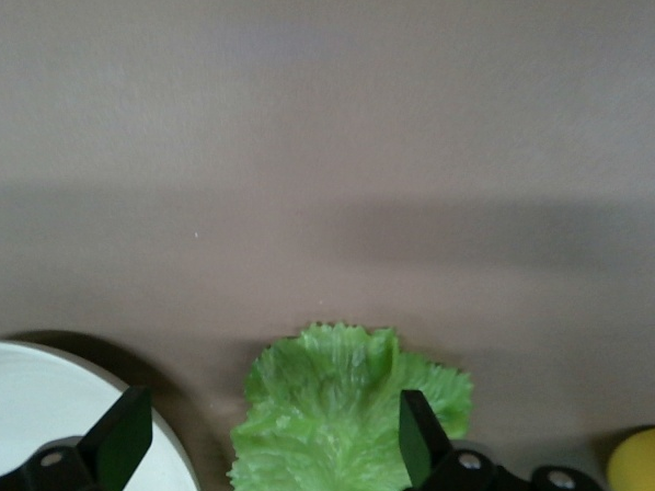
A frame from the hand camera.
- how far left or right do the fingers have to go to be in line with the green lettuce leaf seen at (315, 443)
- 1.5 centimetres to the right to line up with the green lettuce leaf seen at (315, 443).
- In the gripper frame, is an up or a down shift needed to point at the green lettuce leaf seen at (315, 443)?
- In the gripper's own frame, pointing straight at the green lettuce leaf seen at (315, 443) requires the gripper to move down.
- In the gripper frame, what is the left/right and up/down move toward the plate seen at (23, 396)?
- The in-plane displacement from the gripper axis to the plate seen at (23, 396) amounts to 14.3 centimetres to the left and 3.0 centimetres down.
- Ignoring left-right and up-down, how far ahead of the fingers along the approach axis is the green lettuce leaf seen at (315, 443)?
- 3.1 centimetres ahead.
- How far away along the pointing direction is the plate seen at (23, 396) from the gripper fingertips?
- 6.3 centimetres forward.
